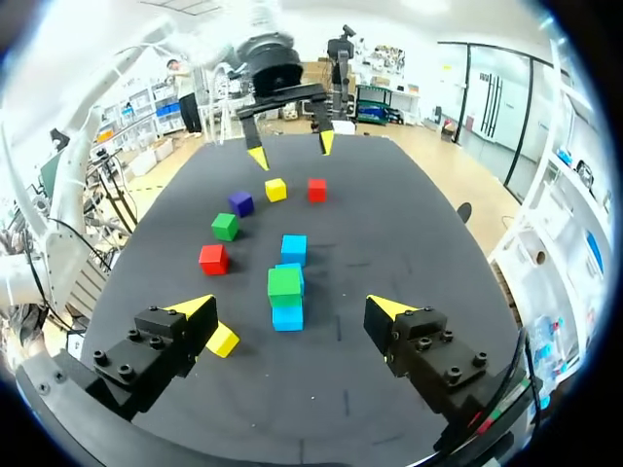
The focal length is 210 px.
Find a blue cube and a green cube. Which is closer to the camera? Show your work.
Blue cube: pixel (295, 243), depth ≈ 26.2 cm
Green cube: pixel (284, 281), depth ≈ 18.8 cm
Compare the depths: 18.8 < 26.2
Answer: green cube
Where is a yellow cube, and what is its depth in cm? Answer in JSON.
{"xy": [275, 187], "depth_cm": 35.9}
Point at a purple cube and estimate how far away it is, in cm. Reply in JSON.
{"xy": [240, 201], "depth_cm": 32.9}
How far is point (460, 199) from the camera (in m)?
1.69
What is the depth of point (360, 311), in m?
0.22
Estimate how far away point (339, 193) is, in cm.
39.4
